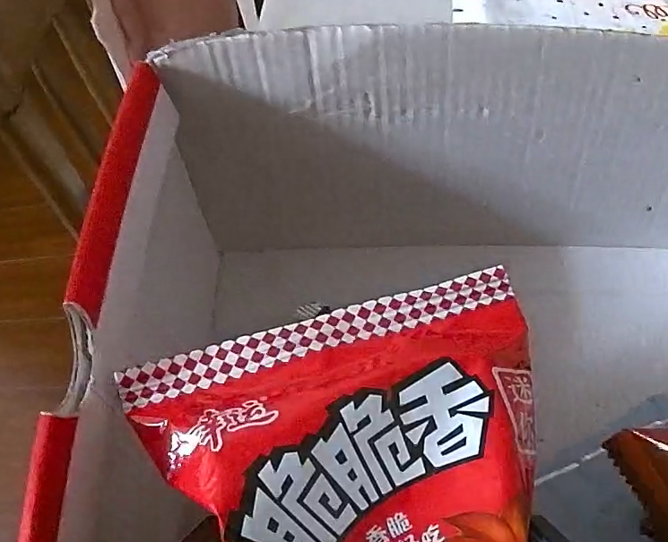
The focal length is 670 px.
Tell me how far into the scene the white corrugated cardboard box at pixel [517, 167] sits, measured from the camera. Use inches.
9.3in
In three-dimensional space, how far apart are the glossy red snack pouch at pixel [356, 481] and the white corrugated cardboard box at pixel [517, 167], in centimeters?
15.2cm
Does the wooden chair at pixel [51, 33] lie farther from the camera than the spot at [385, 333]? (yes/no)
yes
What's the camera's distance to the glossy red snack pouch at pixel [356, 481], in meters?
0.121m
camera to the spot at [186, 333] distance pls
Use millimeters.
230mm
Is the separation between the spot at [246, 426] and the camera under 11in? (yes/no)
yes
